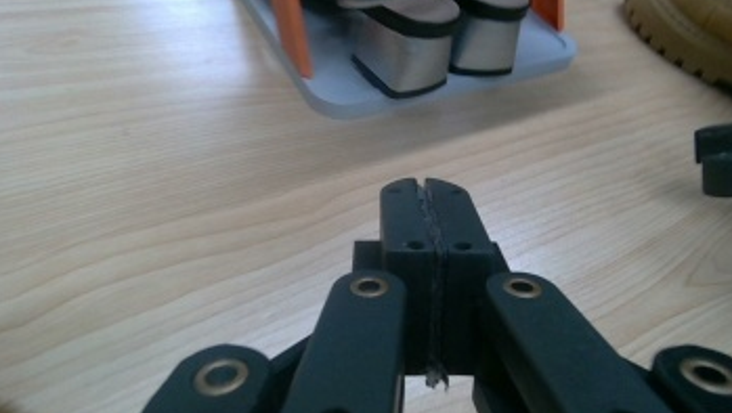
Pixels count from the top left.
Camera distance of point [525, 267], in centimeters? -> 24.2 cm
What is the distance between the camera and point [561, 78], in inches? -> 14.3 in
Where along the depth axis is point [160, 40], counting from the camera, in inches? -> 12.3 in
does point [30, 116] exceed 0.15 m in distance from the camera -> Yes
